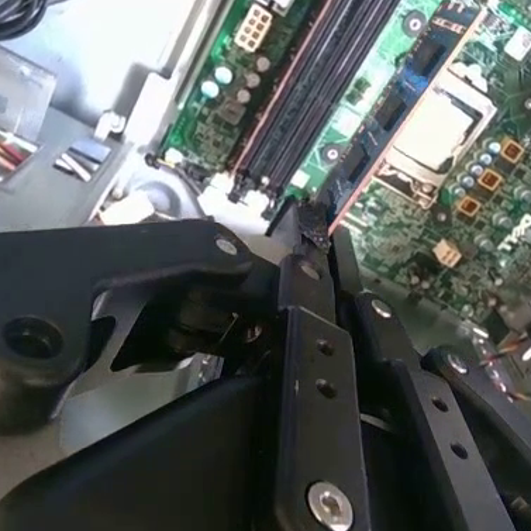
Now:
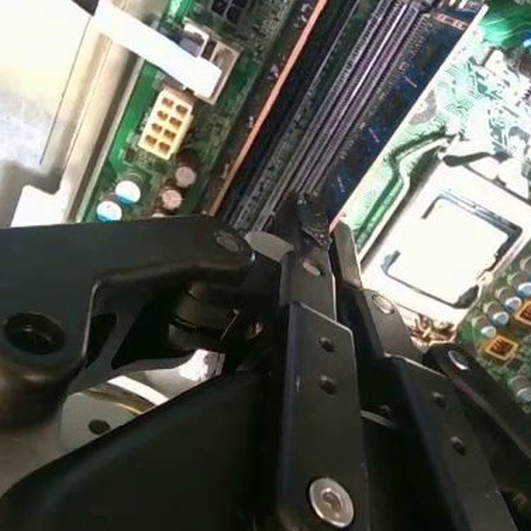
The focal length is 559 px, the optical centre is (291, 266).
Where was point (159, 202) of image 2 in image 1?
[244, 82]
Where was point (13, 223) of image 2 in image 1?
[137, 101]
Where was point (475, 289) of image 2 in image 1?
[451, 159]
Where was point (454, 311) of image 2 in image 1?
[436, 176]
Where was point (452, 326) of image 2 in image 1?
[435, 188]
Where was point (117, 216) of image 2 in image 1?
[214, 92]
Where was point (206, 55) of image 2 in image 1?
out of view
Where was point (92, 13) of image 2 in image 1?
out of view
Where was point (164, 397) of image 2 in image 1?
hidden
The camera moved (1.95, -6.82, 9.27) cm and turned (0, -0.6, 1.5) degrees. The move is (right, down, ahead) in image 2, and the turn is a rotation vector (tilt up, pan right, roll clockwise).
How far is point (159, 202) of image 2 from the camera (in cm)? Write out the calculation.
In image 1: (244, 82)
Lens distortion: small
Without the rotation = (244, 82) rotated by (0, 0.6, -1.5) degrees = (245, 83)
Shift in y = 83 - 202 = -119 px
Pixels from centre = 83 - 266 = -183 px
Depth = (focal length * move down - pixels from centre * move ahead) / shift = (559 * (-6.82) - (-183) * 9.27) / (-119) = (-3812.38 - (-1696.41)) / (-119) = -2115.97 / (-119) = 17.8 cm
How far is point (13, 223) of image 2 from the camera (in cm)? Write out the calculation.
In image 1: (137, 101)
Lens distortion: small
Without the rotation = (137, 101) rotated by (0, 0.6, -1.5) degrees = (139, 105)
Shift in x = 139 - 13 = 126 px
Pixels from centre = 139 - 291 = -152 px
Depth = (focal length * move right - pixels from centre * move ahead) / shift = (559 * 1.95 - (-152) * 9.27) / 126 = (1090.05 - (-1409.04)) / 126 = 2499.09 / 126 = 19.8 cm
